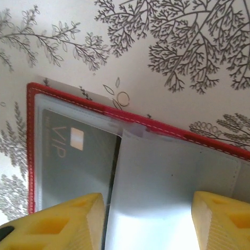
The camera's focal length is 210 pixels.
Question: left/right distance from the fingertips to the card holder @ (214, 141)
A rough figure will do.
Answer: 3 cm to the right

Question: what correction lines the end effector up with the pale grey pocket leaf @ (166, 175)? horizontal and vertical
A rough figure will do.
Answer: 1 cm to the right and 1 cm up

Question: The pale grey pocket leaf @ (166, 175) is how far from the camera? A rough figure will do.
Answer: 9 cm

